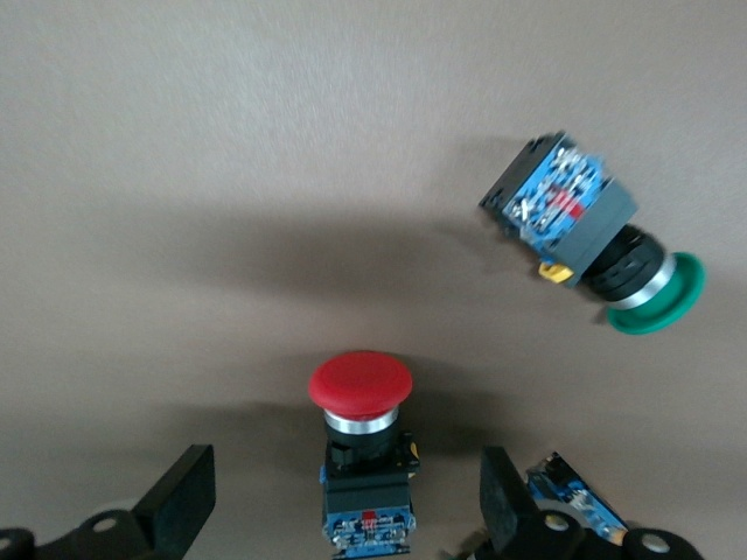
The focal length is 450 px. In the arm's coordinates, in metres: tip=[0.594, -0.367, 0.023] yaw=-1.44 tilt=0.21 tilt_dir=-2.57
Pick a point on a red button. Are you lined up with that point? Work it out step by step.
Red button: at (365, 449)
Spot straight below the gripper: (348, 447)
Error right in the picture ≈ 0.007 m
Error up in the picture ≈ -0.002 m
Picture right, in the arm's axes = (cos(yaw), sin(yaw)) = (cos(-1.44), sin(-1.44)) = (0.130, -0.991)
Picture up, in the arm's axes = (-sin(yaw), cos(yaw)) = (0.991, 0.130)
Move = error right × picture right + error up × picture up = 0.007 × (0.130, -0.991) + (-0.002) × (0.991, 0.130) = (-0.001, -0.007) m
Goal = tip + move = (0.594, -0.367) + (-0.001, -0.007) = (0.593, -0.374) m
Distance to move = √((-0.001)² + (-0.007)²) = 0.007 m
Lined up (within 0.02 m)? 0.007 < 0.02, so yes
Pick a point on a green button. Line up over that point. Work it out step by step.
Green button: at (595, 238)
Spot straight below the gripper: (348, 447)
Error right in the picture ≈ 0.089 m
Error up in the picture ≈ 0.076 m
Picture right, in the arm's axes = (cos(yaw), sin(yaw)) = (cos(-1.44), sin(-1.44)) = (0.130, -0.991)
Picture up, in the arm's axes = (-sin(yaw), cos(yaw)) = (0.991, 0.130)
Move = error right × picture right + error up × picture up = 0.089 × (0.130, -0.991) + 0.076 × (0.991, 0.130) = (0.087, -0.078) m
Goal = tip + move = (0.594, -0.367) + (0.087, -0.078) = (0.681, -0.445) m
Distance to move = √(0.087² + (-0.078)²) = 0.117 m
Lined up already (within 0.02 m)? 0.117 ≥ 0.02, so no
